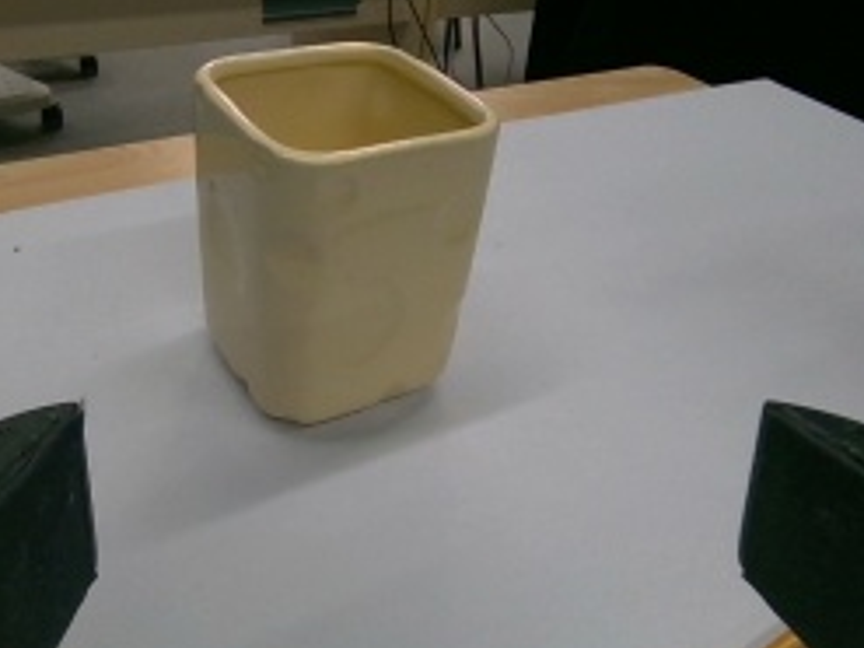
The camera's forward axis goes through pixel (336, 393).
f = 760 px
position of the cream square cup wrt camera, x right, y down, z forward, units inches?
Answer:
(-0.2, -2.1, 8.5)
